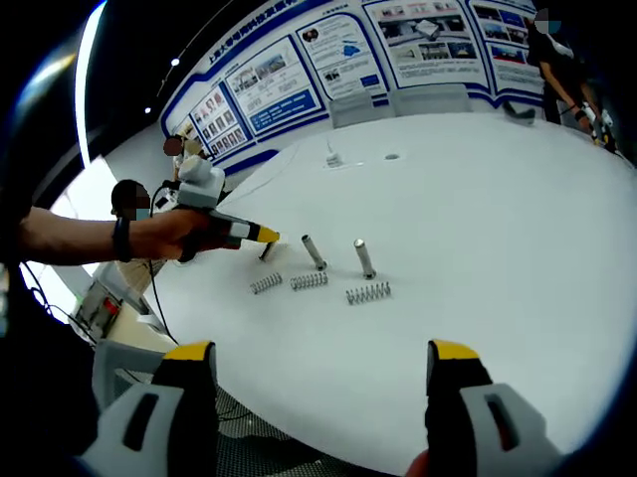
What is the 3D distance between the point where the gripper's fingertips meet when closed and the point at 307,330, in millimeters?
119

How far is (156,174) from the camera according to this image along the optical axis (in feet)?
10.349

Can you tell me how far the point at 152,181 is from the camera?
310.0cm

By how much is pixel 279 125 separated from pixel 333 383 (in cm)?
280.6

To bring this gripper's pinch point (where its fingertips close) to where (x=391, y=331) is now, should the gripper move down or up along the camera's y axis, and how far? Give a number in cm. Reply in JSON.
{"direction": "down", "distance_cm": 2.7}

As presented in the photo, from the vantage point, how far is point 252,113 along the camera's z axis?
2303mm

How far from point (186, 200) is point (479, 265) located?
0.390 m

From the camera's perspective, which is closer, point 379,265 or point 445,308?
point 445,308

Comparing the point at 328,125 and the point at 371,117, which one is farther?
the point at 328,125

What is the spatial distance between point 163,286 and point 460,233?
0.719 meters

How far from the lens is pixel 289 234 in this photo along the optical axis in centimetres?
40.6

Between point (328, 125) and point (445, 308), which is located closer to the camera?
point (445, 308)

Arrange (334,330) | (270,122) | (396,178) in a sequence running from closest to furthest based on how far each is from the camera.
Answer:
(334,330) < (396,178) < (270,122)

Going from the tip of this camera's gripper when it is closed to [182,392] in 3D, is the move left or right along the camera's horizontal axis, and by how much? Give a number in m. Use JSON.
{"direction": "left", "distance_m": 0.061}

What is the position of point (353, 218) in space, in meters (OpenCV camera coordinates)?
(0.055, -0.049, 0.364)

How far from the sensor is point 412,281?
229 millimetres

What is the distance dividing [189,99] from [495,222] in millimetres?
4069

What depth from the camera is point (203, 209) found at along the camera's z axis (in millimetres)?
260

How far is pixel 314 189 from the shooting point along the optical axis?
519 millimetres

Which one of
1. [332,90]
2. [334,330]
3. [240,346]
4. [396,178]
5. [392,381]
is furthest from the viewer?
[332,90]

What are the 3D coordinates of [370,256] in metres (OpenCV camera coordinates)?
(0.067, 0.015, 0.284)

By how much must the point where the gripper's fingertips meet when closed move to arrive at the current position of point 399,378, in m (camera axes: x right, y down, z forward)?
(0.067, 0.061, 0.031)

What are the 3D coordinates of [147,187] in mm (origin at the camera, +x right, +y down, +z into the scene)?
(-3534, -1193, 3020)

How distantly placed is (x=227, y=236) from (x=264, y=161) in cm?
298.2

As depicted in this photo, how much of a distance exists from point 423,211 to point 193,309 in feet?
1.515

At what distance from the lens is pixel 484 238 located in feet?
0.733

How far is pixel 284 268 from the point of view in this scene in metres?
0.336
